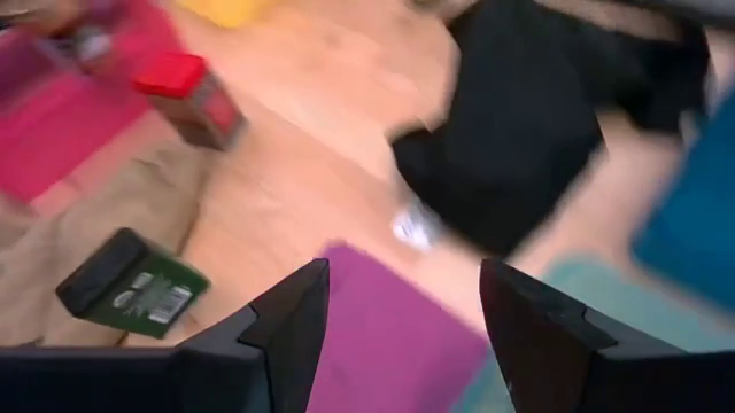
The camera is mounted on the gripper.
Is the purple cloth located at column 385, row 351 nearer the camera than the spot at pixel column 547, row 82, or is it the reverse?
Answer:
The purple cloth located at column 385, row 351, by the look of it.
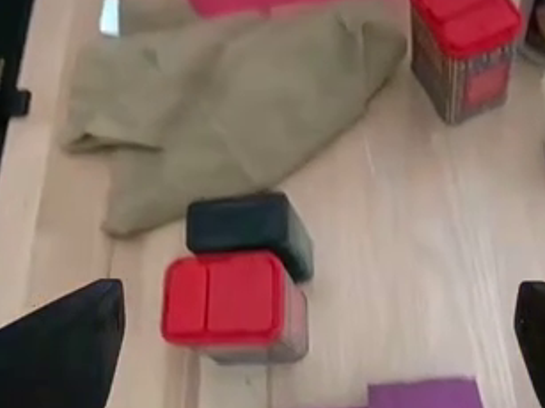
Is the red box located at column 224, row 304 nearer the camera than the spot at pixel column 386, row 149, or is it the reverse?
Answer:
The red box located at column 224, row 304, by the look of it.
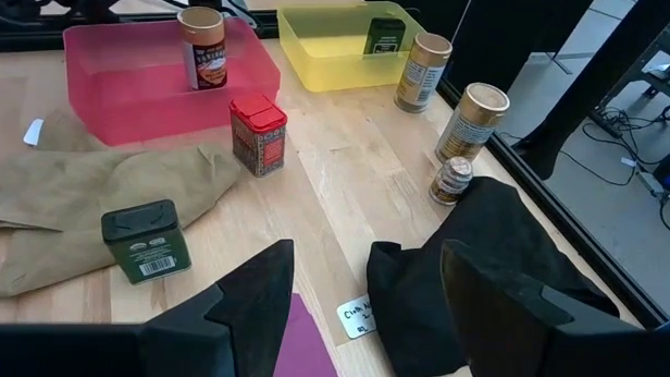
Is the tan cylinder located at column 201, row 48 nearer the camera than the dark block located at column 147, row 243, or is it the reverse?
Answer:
The dark block, by the look of it.
